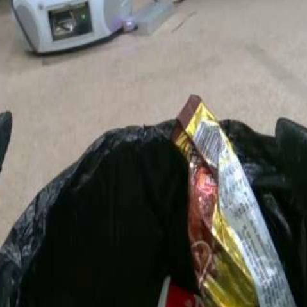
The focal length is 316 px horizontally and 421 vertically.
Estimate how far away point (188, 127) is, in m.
0.320
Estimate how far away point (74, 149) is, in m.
0.866
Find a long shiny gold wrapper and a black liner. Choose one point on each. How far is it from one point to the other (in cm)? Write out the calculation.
Long shiny gold wrapper: pixel (219, 219), depth ≈ 28.4 cm
Black liner: pixel (101, 243), depth ≈ 33.6 cm
Difference across the image ≈ 11.2 cm
Depth difference = 33.6 − 28.4 = 5.2 cm
Distance = √(difference across the image² + depth difference²) = √(11.2² + 5.2²) = 12.3 cm
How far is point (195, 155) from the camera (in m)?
0.313
